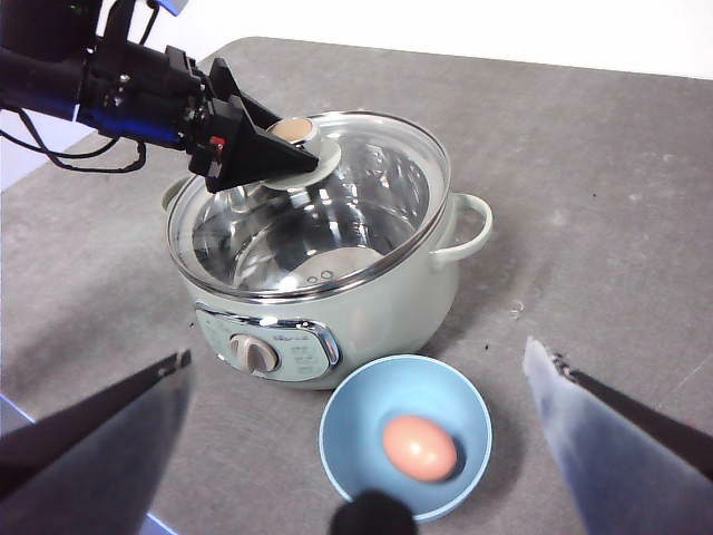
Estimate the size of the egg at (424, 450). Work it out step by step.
Physical size ≈ 5.5 cm
Opposite edges: (383, 434), (456, 463)
Size in the image = √((456 - 383)² + (463 - 434)²) = 79 px
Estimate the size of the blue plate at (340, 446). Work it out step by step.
Physical size ≈ 12.2 cm
Opposite edges: (325, 409), (489, 460)
Size in the image = √((489 - 325)² + (460 - 409)²) = 172 px
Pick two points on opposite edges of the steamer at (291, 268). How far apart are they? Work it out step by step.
Physical size ≈ 21.9 cm
Opposite edges: (196, 314), (451, 191)
Size in the image = √((451 - 196)² + (314 - 191)²) = 283 px
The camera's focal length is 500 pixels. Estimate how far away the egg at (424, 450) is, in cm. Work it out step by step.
Depth = focal length · physical size / size in the image = 500 · 5.5 / 79 = 34.8 cm
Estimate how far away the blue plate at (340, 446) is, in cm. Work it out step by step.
Depth = focal length · physical size / size in the image = 500 · 12.2 / 172 = 35.5 cm
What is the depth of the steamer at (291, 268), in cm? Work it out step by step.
Depth = focal length · physical size / size in the image = 500 · 21.9 / 283 = 38.7 cm
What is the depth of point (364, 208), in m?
0.521
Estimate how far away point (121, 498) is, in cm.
9.7
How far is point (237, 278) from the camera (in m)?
0.471
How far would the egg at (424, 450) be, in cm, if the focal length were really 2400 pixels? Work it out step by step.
Depth = focal length · physical size / size in the image = 2400 · 5.5 / 79 = 167.1 cm
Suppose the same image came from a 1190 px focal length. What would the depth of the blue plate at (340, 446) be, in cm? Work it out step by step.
Depth = focal length · physical size / size in the image = 1190 · 12.2 / 172 = 84.4 cm
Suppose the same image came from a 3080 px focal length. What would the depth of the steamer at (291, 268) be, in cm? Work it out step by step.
Depth = focal length · physical size / size in the image = 3080 · 21.9 / 283 = 238.3 cm
